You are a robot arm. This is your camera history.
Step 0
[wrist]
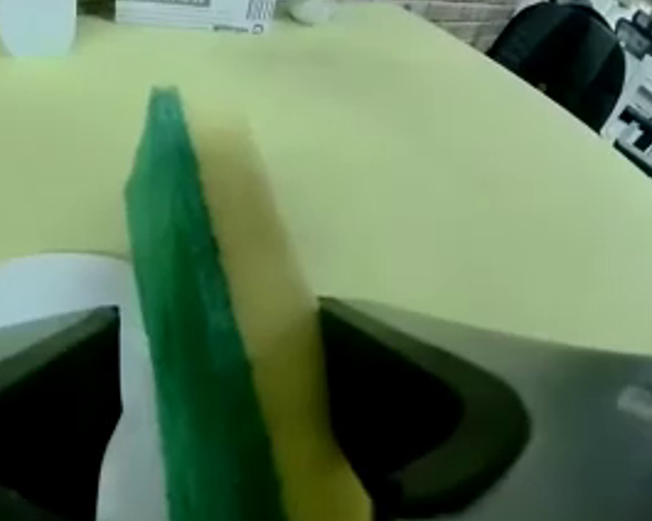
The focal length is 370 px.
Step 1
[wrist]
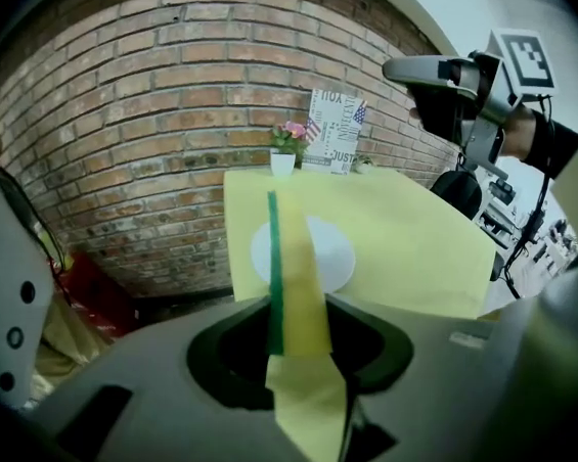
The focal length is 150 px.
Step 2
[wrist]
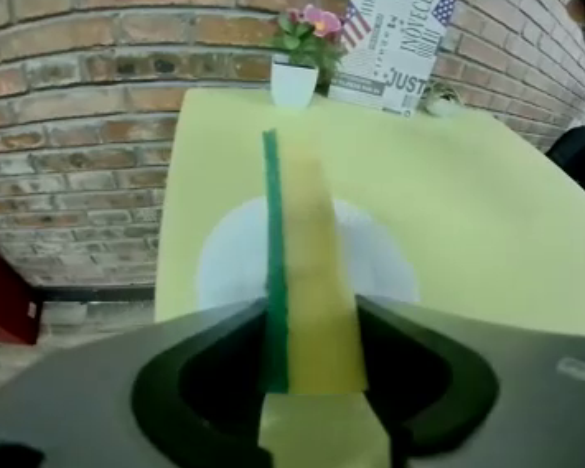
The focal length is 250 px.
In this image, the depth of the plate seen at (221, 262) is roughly 6.7 in.
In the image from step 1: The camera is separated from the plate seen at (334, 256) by 8.9 in.
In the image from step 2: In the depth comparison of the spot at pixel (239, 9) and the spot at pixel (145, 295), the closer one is the spot at pixel (239, 9).
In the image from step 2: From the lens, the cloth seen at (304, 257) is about 4.4 in away.
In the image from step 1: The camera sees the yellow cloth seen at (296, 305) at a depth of 3.7 in.
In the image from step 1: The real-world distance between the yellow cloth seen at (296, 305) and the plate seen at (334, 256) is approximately 5.8 in.
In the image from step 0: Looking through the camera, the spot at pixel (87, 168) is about 7.0 in away.
